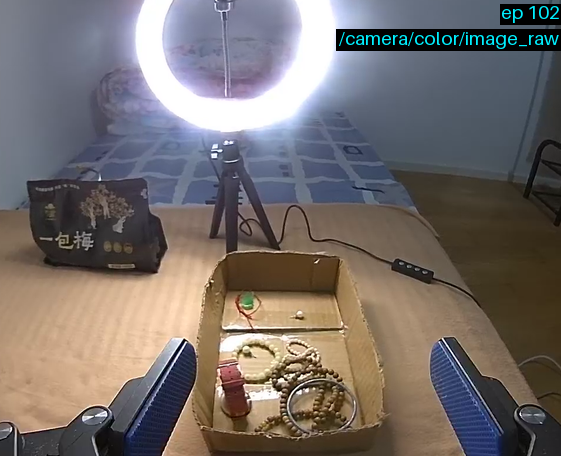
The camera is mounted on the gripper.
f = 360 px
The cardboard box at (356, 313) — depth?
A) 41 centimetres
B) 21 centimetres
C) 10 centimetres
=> A
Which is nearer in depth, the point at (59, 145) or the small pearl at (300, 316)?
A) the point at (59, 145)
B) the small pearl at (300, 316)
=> B
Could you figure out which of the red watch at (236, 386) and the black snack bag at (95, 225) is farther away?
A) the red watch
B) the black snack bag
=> B
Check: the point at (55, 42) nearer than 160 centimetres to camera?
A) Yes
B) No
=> A
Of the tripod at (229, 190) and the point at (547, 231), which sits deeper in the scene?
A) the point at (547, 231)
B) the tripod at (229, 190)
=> A
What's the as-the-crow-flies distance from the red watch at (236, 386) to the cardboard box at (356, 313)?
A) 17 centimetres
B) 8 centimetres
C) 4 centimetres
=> A
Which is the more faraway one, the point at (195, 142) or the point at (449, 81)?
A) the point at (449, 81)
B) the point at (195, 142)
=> A
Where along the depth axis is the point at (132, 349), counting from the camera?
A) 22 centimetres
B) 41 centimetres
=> B
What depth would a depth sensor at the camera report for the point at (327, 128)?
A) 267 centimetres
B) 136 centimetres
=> B
